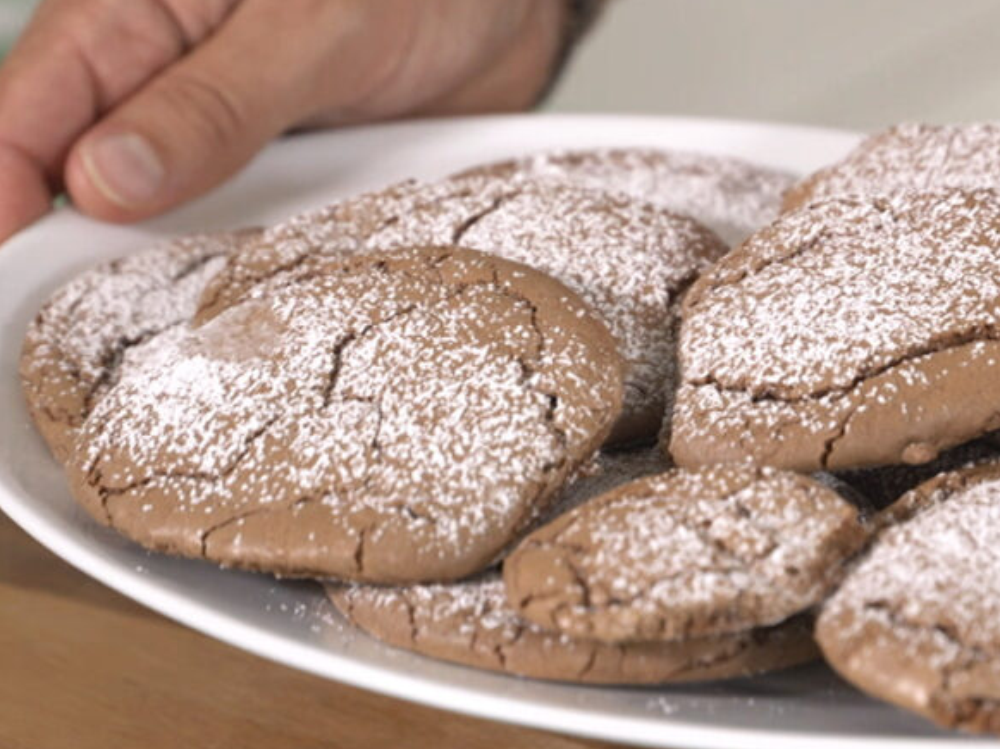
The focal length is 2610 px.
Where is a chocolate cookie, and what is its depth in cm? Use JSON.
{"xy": [353, 417], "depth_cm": 44.4}
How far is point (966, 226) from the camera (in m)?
0.463
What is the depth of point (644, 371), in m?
0.479
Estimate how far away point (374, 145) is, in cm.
60.1
